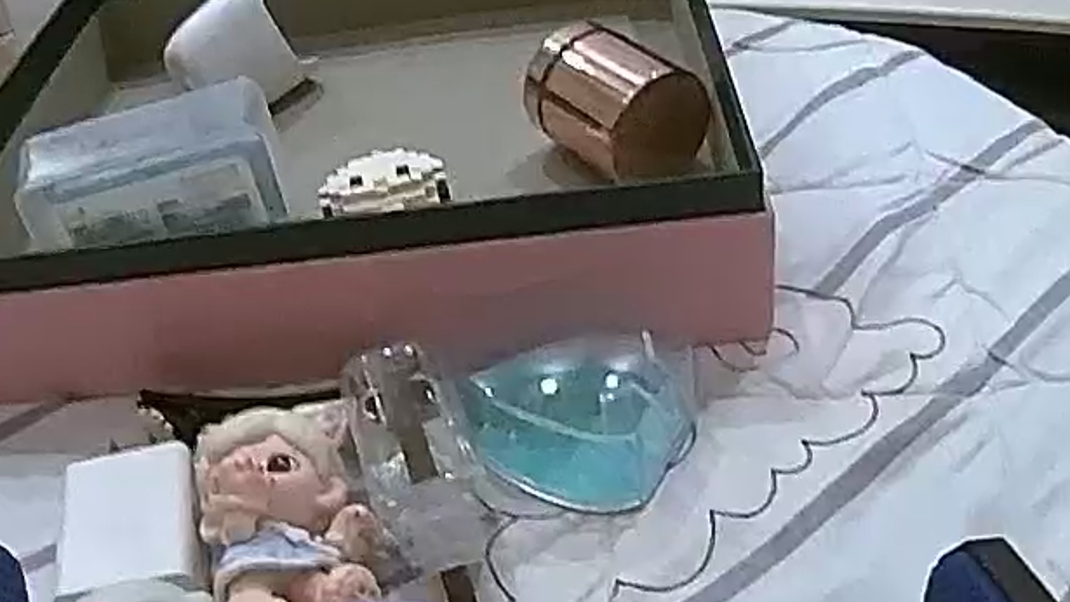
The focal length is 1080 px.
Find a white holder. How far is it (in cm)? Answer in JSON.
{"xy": [239, 37], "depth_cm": 43.3}
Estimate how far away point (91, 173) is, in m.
0.333
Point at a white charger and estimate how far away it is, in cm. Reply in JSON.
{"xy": [129, 524], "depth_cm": 27.0}
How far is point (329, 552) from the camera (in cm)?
25.2
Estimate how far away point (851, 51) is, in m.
0.426
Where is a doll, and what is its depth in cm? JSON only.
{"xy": [274, 507], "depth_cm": 25.8}
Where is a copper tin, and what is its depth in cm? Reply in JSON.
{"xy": [616, 101], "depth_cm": 34.6}
